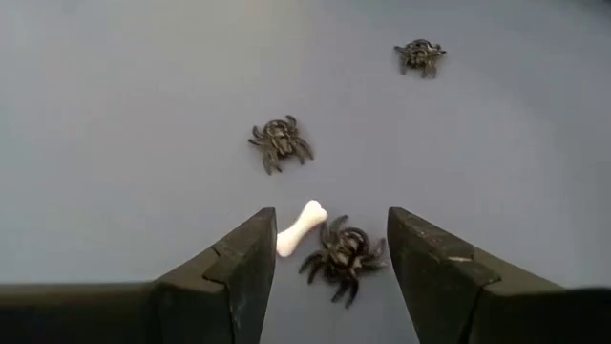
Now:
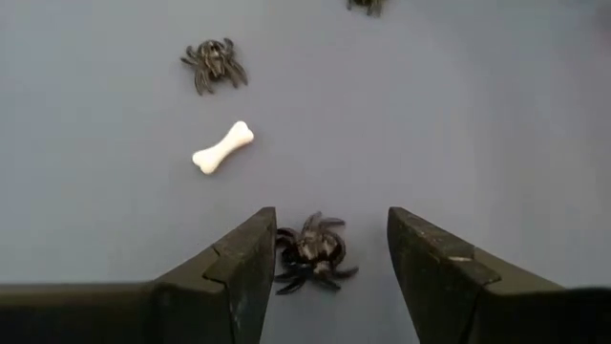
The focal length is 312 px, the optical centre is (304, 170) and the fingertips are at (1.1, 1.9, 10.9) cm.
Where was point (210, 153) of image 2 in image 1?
[286, 235]
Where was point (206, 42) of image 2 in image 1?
[271, 122]
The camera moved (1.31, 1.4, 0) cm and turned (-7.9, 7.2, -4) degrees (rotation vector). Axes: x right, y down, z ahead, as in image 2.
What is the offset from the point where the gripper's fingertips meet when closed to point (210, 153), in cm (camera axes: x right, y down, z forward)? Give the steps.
In image 1: (286, 235)
Lens distortion: small
Corrected for the turn = (286, 235) rotated by (7.9, -7.2, 4) degrees = (244, 189)
Shift in y = 189 − 153 = 36 px
Pixels from centre = 189 − 170 = 19 px
Depth = (focal length × move down − pixels from centre × move ahead) / shift = (312 × 1.4 − 19 × 0) / 36 = (436.8 − 0) / 36 = 436.8 / 36 = 12.1 cm
Right of the camera = (x − centre x) × depth / focal length = (210 − 304) × 12.1 / 312 = -3.6 cm
Down from the camera = (y − centre y) × depth / focal length = (153 − 170) × 12.1 / 312 = -0.7 cm
From the fingertips = (right, down, depth) − fingertips = (-3.6, -0.7, 12.1) − (1.1, 1.9, 10.9) = (-4.7, -2.6, 1.2) cm
Is that point where the fingertips would close? no
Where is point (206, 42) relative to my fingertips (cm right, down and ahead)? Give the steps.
In image 1: (271, 122)
Lens distortion: small
Corrected for the turn = (271, 122) rotated by (7.9, -7.2, 4) degrees = (234, 71)
Shift in y = 71 − 42 = 29 px
Pixels from centre = 71 − 170 = -99 px
Depth = (focal length × move down − pixels from centre × move ahead) / shift = (312 × 1.4 − (-99) × 0) / 29 = (436.8 − 0) / 29 = 436.8 / 29 = 15.1 cm
Right of the camera = (x − centre x) × depth / focal length = (206 − 304) × 15.1 / 312 = -4.7 cm
Down from the camera = (y − centre y) × depth / focal length = (42 − 170) × 15.1 / 312 = -6.2 cm
From the fingertips = (right, down, depth) − fingertips = (-4.7, -6.2, 15.1) − (1.1, 1.9, 10.9) = (-5.8, -8.1, 4.2) cm
Is that point where the fingertips would close? no
